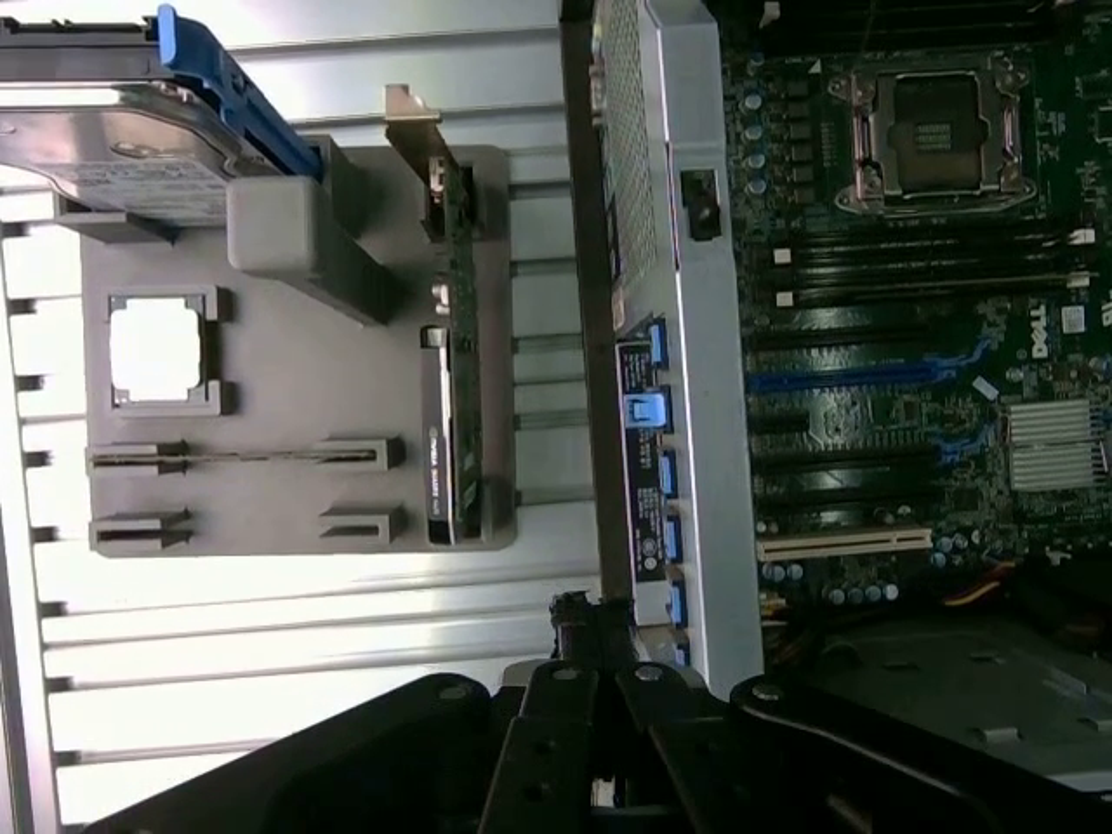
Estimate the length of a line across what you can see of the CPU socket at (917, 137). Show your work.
Physical size ≈ 8.3 cm
Opposite edges: (851, 142), (1018, 131)
Apparent size = √((1018 − 851)² + (142 − 131)²) = 167 px
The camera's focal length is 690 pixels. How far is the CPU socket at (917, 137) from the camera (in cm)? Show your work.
Depth = focal length × physical size ÷ apparent size = 690 × 8.3 ÷ 167 = 34.3 cm
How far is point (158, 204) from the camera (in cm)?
30.0
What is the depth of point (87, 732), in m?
0.361
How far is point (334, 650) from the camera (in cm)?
36.0
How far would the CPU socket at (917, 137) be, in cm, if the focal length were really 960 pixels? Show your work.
Depth = focal length × physical size ÷ apparent size = 960 × 8.3 ÷ 167 = 47.7 cm
